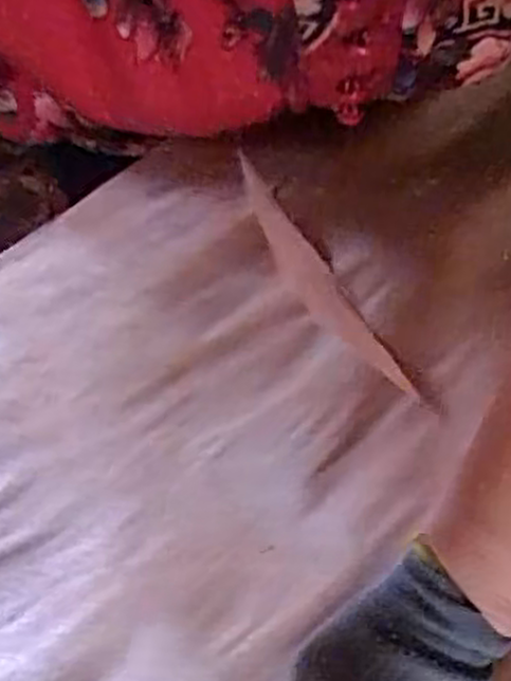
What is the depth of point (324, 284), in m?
0.445
